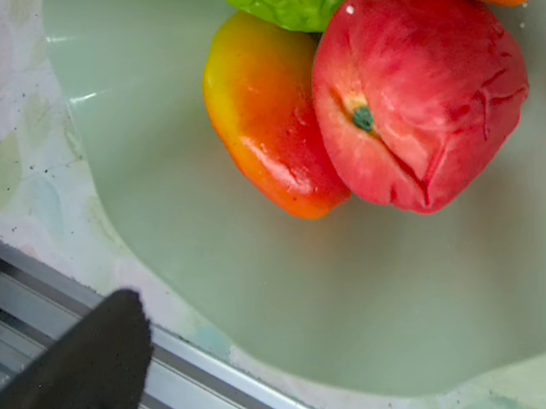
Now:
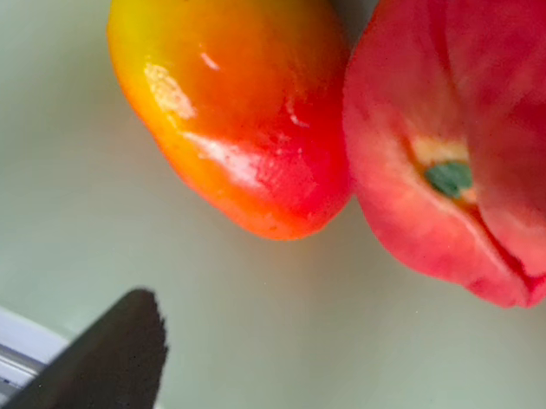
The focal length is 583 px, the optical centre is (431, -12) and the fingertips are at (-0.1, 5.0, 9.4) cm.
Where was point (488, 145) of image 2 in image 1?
[375, 90]
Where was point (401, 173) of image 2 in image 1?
[338, 119]
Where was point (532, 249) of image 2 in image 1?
[411, 154]
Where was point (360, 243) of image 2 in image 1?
[360, 228]
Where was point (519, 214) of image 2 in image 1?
[397, 127]
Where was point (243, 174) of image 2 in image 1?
[272, 161]
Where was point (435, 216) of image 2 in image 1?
[359, 144]
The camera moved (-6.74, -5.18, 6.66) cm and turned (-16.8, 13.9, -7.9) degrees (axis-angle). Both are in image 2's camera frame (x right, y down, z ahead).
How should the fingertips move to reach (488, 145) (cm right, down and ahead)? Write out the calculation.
In image 1: (375, 90)
Lens distortion: small
Without the rotation = (375, 90) rotated by (16.8, -13.9, 7.9) degrees = (224, -101)
Shift in x = 224 - 488 = -264 px
Pixels from centre = 224 - 431 = -207 px
Depth = (focal length × move right - pixels from centre × move ahead) / shift = (583 × (-6.74) - (-207) × 6.66) / (-264) = (-3929.42 - (-1378.62)) / (-264) = -2550.8 / (-264) = 9.7 cm
Right of the camera ≈ 0.9 cm
Down from the camera ≈ 2.4 cm
Offset = (right, down, depth) - fingertips = (0.9, 2.4, 9.7) - (-0.1, 5.0, 9.4) = (1.0, -2.6, 0.3) cm
Is that point where the fingertips would close? no
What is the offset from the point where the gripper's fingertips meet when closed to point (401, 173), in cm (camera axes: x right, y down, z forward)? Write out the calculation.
In image 1: (338, 119)
Lens distortion: small
Without the rotation = (338, 119) rotated by (16.8, -13.9, 7.9) degrees = (180, -76)
Shift in y = -76 - 173 = -249 px
Pixels from centre = -76 - (-12) = -64 px
Depth = (focal length × move down - pixels from centre × move ahead) / shift = (583 × (-5.18) - (-64) × 6.66) / (-249) = (-3019.94 - (-426.24)) / (-249) = -2593.7 / (-249) = 10.4 cm
Right of the camera ≈ -0.5 cm
Down from the camera ≈ 3.1 cm
Offset = (right, down, depth) - fingertips = (-0.5, 3.1, 10.4) - (-0.1, 5.0, 9.4) = (-0.4, -1.9, 1.0) cm
Is that point where the fingertips would close? no
